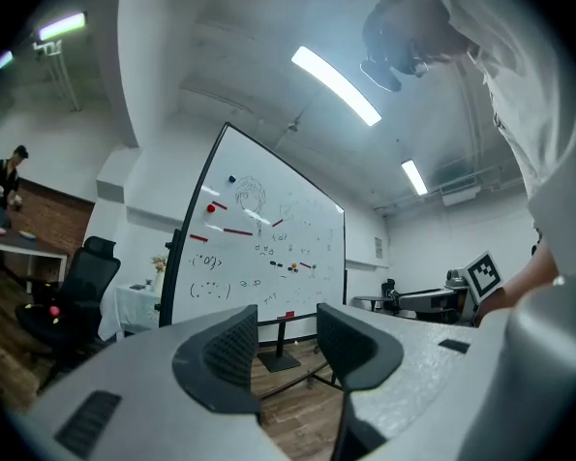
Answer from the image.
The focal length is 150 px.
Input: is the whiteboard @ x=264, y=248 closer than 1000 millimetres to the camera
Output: Yes.
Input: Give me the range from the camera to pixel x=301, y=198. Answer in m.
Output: Depth: 0.929 metres.
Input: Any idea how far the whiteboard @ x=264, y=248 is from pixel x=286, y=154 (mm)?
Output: roughly 2455 millimetres
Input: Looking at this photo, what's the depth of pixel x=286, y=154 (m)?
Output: That's 2.594 metres.
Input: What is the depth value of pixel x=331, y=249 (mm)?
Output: Around 1105 millimetres.
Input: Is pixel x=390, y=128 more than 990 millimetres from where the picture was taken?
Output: Yes.
